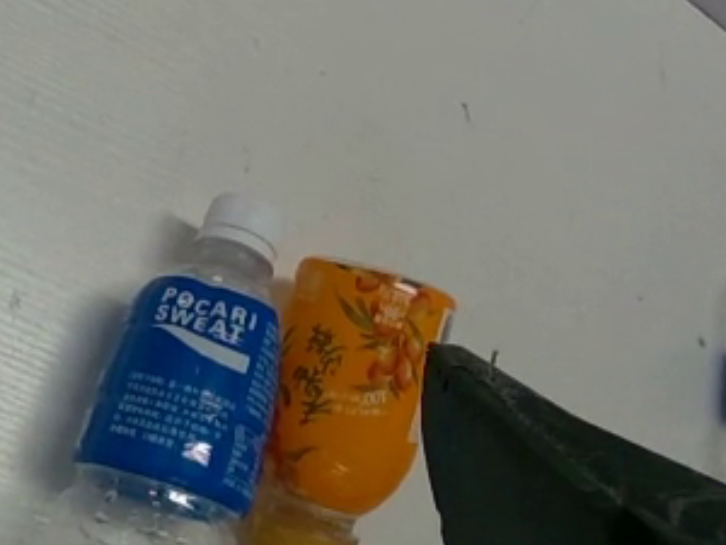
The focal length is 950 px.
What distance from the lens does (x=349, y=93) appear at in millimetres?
451

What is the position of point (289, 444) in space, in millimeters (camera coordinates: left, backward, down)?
(28, -347, 62)

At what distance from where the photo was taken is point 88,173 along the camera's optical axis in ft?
1.176

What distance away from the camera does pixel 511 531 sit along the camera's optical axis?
0.112 m

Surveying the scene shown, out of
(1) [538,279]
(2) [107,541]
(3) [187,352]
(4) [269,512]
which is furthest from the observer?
(1) [538,279]

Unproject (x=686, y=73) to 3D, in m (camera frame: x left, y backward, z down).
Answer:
(-0.196, -0.629, -0.123)

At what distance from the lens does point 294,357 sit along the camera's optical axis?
0.353m

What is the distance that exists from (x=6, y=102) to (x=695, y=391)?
16.37 inches

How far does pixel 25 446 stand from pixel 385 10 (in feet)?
0.907

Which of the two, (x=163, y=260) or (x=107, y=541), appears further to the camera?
(x=163, y=260)

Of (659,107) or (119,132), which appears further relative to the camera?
(659,107)

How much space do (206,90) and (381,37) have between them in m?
0.109

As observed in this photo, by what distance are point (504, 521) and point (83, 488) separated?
0.227m

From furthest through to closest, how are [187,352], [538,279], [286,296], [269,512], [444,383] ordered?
[538,279] > [286,296] > [269,512] > [187,352] > [444,383]

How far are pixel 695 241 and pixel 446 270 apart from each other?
8.00 inches

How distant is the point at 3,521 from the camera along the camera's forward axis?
12.40 inches

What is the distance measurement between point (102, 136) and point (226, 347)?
110 mm

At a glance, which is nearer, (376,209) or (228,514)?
(228,514)

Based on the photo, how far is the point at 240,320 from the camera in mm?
320

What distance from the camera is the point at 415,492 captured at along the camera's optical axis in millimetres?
434

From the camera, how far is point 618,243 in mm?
556

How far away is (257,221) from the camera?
35.1 centimetres

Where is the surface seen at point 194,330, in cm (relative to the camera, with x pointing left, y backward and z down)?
(5.6, -31.3, 1.9)
